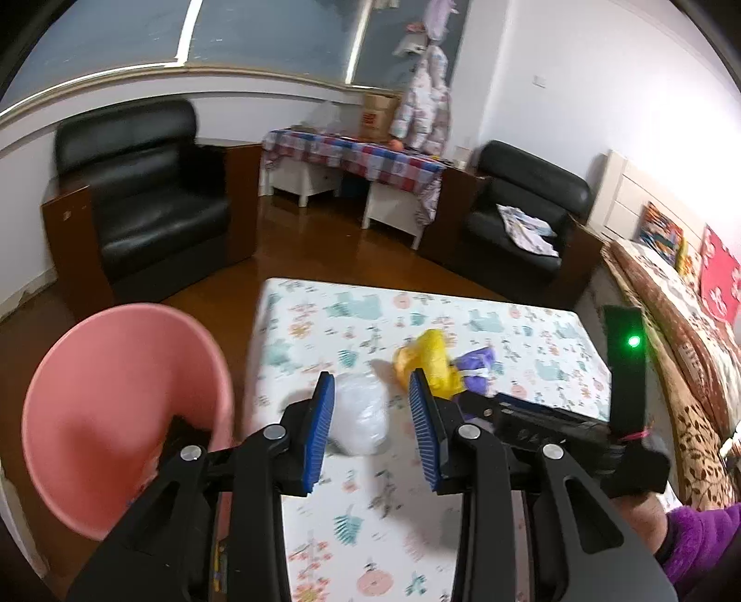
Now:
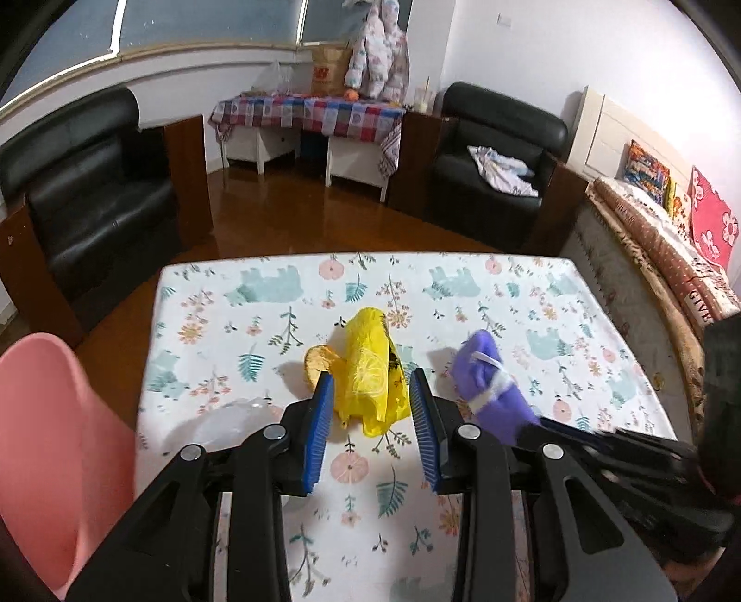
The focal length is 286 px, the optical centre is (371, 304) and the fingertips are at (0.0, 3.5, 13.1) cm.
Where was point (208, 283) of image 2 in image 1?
[309, 297]
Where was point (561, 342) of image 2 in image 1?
[560, 371]
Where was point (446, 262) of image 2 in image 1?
[481, 306]
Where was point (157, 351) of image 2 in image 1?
[273, 338]
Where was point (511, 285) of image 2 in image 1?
[526, 327]
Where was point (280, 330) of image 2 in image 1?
[368, 338]
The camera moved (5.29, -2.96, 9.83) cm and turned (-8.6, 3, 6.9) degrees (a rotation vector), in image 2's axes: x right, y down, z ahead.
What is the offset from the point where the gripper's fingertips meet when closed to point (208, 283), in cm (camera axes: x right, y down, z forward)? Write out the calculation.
Match in image 1: (309, 297)
Lens distortion: too large to triangulate
Depth ≈ 22.5 cm
Right of the camera ≈ -14.6 cm
Down from the camera ≈ -1.9 cm
Offset = (right, down, depth) - fingertips = (-14.6, -1.9, 22.5) - (0.0, 3.5, 13.1) = (-14.6, -5.4, 9.4) cm
Would closing now pinch that exact spot? no
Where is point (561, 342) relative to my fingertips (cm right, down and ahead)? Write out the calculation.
Match in image 1: (560, 371)
Lens distortion: too large to triangulate
Depth ≈ 25.4 cm
Right of the camera ≈ 20.1 cm
Down from the camera ≈ 4.0 cm
Offset = (right, down, depth) - fingertips = (20.1, 4.0, 25.4) - (0.0, 3.5, 13.1) = (20.1, 0.5, 12.3) cm
Would closing now pinch that exact spot? no
